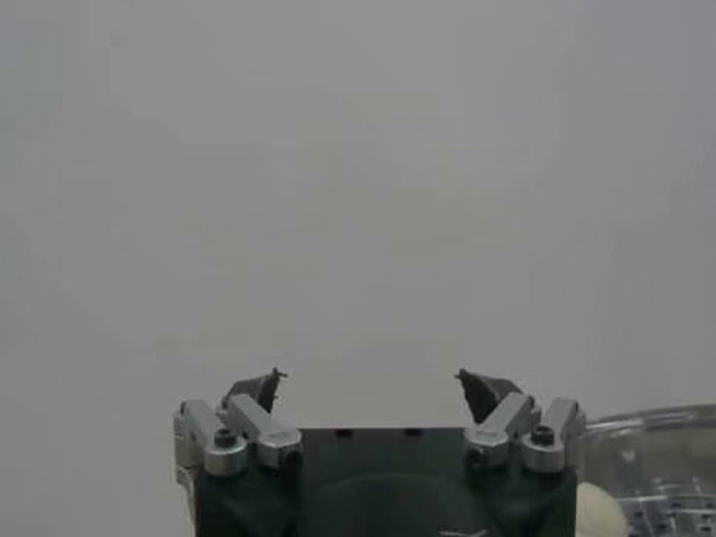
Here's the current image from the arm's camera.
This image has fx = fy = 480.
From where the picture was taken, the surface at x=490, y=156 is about 489 mm away.
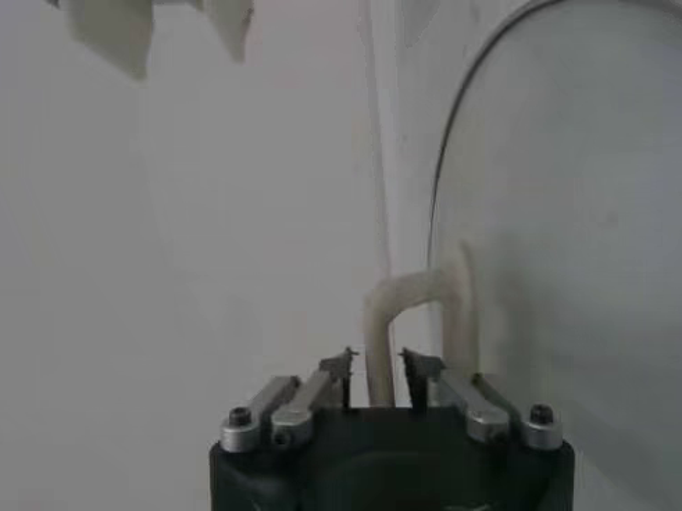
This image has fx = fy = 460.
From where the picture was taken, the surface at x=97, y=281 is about 500 mm away.
